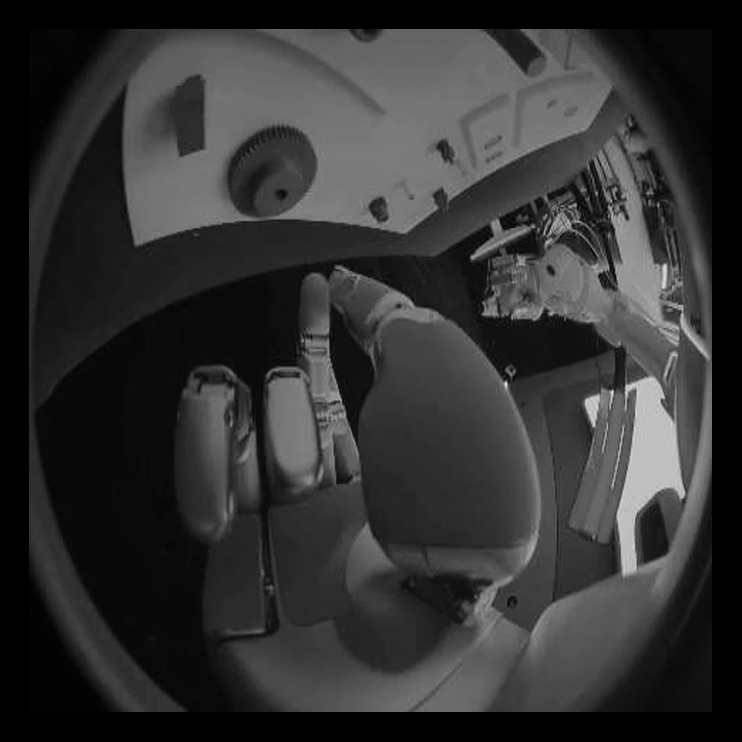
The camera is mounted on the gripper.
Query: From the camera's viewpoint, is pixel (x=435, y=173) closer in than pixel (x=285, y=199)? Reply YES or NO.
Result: NO.
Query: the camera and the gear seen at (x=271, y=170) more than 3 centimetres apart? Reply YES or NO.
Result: YES.
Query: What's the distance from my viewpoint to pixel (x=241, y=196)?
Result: 8.9 centimetres.
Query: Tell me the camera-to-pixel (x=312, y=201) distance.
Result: 15.1 centimetres.
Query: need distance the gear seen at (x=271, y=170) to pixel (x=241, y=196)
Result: 2.5 centimetres.
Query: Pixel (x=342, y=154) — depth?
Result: 11.4 centimetres.
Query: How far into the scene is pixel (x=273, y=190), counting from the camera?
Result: 9.2 centimetres.
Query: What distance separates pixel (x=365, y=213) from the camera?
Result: 21.2 centimetres.
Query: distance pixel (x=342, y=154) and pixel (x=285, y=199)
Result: 5.6 centimetres.
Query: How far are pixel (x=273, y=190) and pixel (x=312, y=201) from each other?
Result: 7.0 centimetres.
